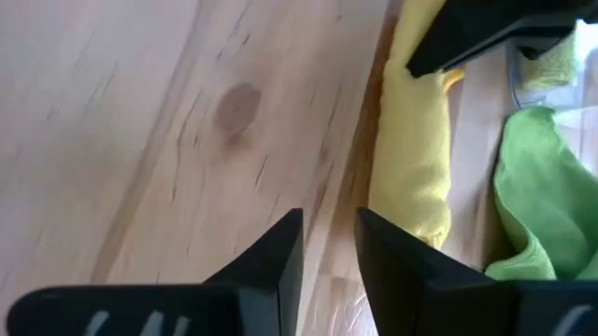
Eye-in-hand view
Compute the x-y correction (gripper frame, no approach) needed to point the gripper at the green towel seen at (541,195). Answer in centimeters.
20.2 right, then 6.0 down

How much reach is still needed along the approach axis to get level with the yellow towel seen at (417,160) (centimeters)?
5.7

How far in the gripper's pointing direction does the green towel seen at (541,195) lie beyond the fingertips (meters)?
0.147

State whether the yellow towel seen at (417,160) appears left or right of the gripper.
right

